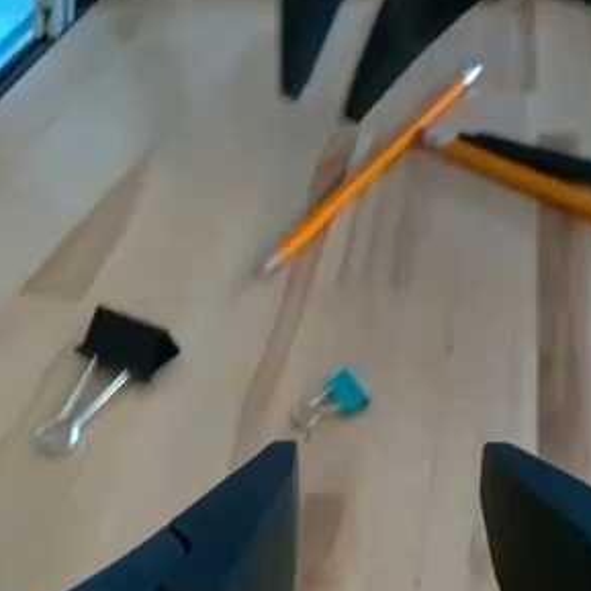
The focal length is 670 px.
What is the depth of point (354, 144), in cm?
33.1
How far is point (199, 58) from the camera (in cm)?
41.0
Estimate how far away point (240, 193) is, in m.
0.313
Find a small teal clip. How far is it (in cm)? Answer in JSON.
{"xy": [338, 401], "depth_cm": 22.7}
